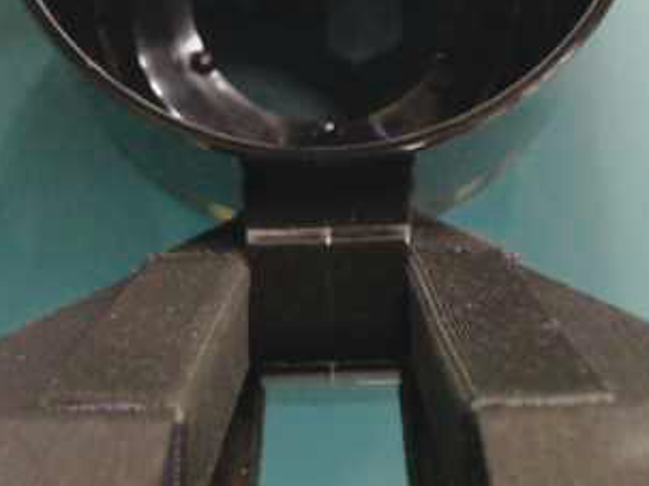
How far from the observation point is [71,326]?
0.115 metres

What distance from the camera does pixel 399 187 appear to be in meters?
0.132

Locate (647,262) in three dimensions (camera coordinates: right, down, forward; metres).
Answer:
(0.047, 0.003, 0.198)

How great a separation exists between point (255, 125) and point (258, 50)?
0.011 m

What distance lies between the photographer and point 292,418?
19.5cm

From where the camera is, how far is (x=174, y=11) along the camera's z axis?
0.184 m

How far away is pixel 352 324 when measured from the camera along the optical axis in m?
0.131

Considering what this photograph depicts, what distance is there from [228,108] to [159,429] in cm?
10.0

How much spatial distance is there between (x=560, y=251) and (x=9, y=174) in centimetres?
8.2

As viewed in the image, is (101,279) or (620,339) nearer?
(620,339)

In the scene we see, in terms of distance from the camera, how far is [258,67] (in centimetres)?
18.5

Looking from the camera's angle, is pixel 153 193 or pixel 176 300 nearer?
pixel 176 300

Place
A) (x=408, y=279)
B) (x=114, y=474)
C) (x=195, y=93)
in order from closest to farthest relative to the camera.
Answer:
(x=114, y=474) < (x=408, y=279) < (x=195, y=93)

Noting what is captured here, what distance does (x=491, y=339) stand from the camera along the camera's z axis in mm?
113

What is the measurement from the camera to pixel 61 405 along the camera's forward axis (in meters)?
0.095

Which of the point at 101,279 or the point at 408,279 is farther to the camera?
the point at 101,279

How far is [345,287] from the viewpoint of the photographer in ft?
0.428

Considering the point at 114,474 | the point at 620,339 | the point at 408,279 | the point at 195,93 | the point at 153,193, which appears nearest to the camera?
the point at 114,474

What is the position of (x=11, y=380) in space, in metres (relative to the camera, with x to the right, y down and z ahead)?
(-0.023, 0.010, 0.101)

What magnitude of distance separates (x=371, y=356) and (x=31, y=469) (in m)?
0.053

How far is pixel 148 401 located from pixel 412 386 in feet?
0.143

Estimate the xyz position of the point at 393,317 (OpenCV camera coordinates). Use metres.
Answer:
(0.007, 0.007, 0.131)

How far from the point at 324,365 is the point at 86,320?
0.084 feet
